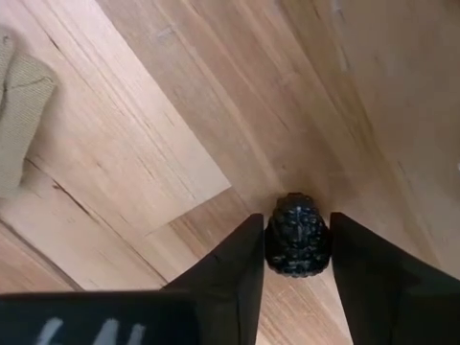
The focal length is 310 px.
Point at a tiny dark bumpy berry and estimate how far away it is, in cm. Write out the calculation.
Location: (298, 234)
Endpoints: (298, 193), (298, 277)
Size in pixels = 277 − 193 = 84 px
True size ≈ 2.8 cm
Distance = focal length × true size / size in pixels = 310 × 2.8 / 84 = 10.3 cm
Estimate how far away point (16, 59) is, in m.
0.095
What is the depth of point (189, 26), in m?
0.093
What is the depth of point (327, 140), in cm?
10.7
